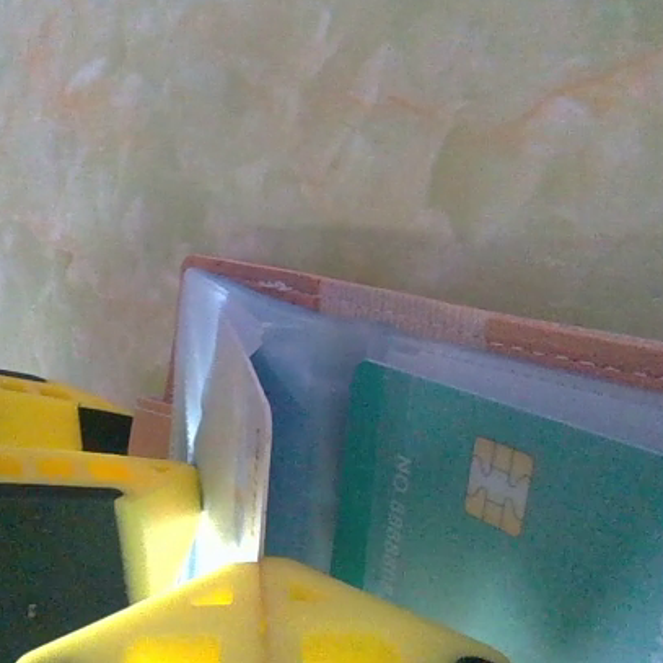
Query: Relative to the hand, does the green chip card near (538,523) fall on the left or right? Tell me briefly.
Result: Looks like right.
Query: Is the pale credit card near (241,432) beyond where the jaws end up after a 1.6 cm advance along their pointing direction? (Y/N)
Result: Y.
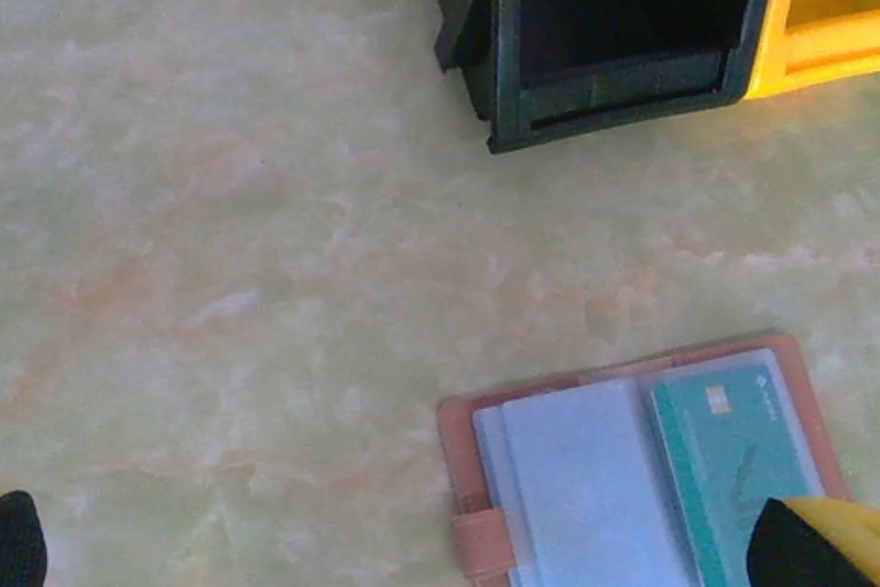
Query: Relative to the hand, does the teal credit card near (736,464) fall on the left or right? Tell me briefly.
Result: Looks like right.
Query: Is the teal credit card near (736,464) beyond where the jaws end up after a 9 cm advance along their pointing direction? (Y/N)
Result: Y.
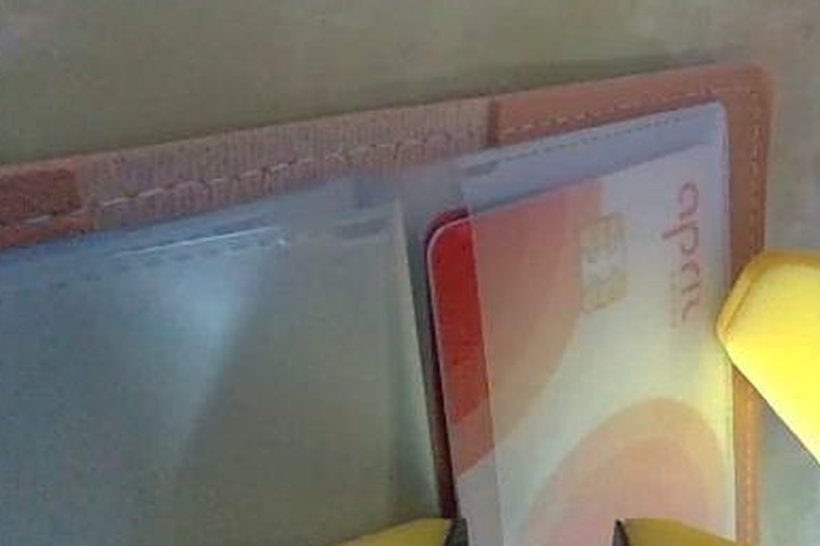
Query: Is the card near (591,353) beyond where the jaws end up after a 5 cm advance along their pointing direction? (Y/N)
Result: N.
